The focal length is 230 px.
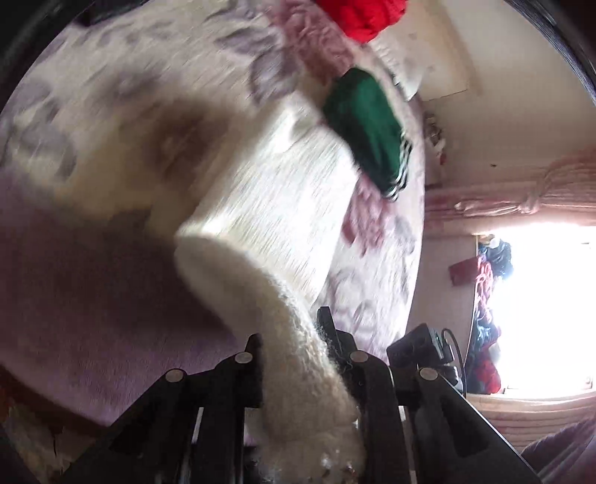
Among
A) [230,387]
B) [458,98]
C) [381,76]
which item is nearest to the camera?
[230,387]

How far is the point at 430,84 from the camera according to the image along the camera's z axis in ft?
3.416

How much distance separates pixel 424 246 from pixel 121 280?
6.107 feet

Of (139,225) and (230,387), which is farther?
(139,225)

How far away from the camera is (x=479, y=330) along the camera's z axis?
3.995 feet

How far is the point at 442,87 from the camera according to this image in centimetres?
101.6

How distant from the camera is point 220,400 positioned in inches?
2.17

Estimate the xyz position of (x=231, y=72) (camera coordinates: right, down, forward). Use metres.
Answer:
(-0.108, -0.301, 0.281)

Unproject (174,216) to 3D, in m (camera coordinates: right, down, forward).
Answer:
(-0.136, -0.041, 0.230)

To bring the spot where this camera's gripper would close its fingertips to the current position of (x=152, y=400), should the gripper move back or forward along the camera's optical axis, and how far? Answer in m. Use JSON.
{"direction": "back", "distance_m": 0.081}

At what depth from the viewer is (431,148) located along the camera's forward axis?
1246 mm

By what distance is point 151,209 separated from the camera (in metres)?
0.212

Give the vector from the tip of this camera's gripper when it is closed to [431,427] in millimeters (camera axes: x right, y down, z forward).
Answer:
(37, 12, -90)

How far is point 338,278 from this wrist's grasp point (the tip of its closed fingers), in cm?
26.5

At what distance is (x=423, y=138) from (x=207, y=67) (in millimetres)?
1247

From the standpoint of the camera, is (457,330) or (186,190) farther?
(457,330)

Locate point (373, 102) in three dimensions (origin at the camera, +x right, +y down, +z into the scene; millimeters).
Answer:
(192, -374, 457)

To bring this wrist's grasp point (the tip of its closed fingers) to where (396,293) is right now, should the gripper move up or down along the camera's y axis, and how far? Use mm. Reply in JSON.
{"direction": "down", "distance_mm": 76}

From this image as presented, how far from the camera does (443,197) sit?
1.486m

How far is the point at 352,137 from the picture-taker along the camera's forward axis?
422mm

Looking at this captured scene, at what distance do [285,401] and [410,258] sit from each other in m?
0.706

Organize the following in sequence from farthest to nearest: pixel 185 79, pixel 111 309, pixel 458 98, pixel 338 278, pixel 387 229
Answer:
pixel 458 98 → pixel 387 229 → pixel 338 278 → pixel 185 79 → pixel 111 309

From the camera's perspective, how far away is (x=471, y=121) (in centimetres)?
113.8

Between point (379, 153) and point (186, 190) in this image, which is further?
point (379, 153)

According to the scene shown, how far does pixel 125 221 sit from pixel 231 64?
1.009ft

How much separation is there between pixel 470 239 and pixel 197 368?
1.792 metres

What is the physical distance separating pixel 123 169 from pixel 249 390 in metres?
0.253
